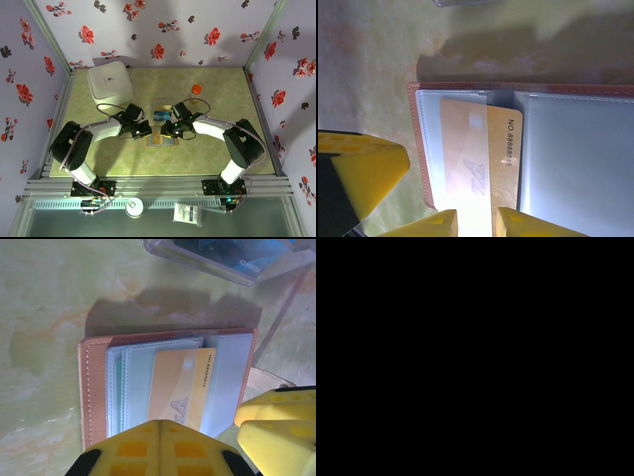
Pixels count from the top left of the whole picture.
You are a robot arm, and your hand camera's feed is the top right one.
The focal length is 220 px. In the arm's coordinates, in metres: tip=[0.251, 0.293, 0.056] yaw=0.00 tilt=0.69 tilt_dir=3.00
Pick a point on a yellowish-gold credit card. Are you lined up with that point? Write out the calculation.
Yellowish-gold credit card: pixel (482, 161)
Going straight down, the gripper lands at: (512, 187)
Gap right in the picture ≈ -0.019 m
Gap up in the picture ≈ 0.010 m
Picture right, in the arm's axes = (cos(yaw), sin(yaw)) = (cos(0.00), sin(0.00)) = (1.000, 0.000)
Picture up, in the arm's axes = (-sin(yaw), cos(yaw)) = (0.000, 1.000)
Move = gap right × picture right + gap up × picture up = -0.019 × (1.000, 0.000) + 0.010 × (0.000, 1.000) = (-0.019, 0.010) m
New position = tip + move = (0.251, 0.293) + (-0.019, 0.010) = (0.232, 0.303) m
Length of the move = √((-0.019)² + 0.010²) = 0.021 m
Lined up (within 0.02 m)? 0.021 ≥ 0.02, so no
